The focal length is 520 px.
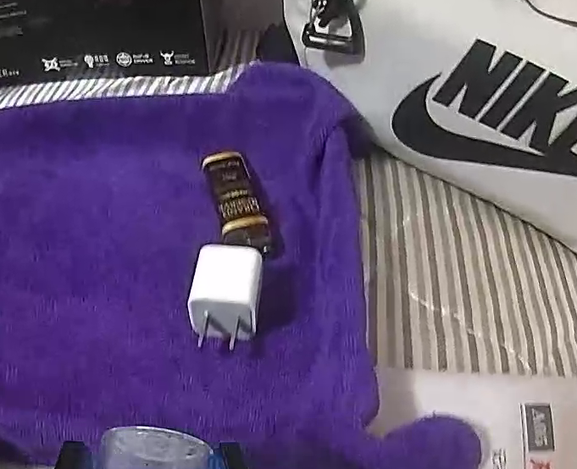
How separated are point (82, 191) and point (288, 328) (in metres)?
0.149

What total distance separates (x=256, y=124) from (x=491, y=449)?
0.207 m

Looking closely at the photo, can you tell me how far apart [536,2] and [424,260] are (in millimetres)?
146

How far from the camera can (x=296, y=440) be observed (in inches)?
6.03

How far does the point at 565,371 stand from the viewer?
0.220 meters

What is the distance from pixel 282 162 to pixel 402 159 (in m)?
0.075

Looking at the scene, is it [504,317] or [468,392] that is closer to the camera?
[468,392]

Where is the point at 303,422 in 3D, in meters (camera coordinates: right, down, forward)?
(0.007, 0.060, 0.164)

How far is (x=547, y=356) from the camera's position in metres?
0.226

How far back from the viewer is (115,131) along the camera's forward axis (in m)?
0.300

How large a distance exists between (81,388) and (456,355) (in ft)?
0.539

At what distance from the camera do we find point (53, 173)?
297mm

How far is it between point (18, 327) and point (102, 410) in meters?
0.065

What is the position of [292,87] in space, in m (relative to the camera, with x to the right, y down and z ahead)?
(0.005, -0.085, 0.295)

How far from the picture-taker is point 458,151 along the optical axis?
273 mm

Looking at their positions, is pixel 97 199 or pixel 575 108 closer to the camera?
pixel 575 108

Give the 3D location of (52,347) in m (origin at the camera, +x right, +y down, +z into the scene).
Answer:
(-0.104, 0.049, 0.210)

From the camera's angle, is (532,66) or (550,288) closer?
(532,66)

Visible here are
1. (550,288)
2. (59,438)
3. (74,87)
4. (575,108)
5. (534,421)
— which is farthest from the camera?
(74,87)

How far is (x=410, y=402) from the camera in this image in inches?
7.99

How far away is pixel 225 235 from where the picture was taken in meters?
0.251

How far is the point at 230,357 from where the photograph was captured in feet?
0.692

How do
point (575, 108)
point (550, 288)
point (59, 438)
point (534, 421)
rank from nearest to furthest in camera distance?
point (59, 438)
point (534, 421)
point (575, 108)
point (550, 288)
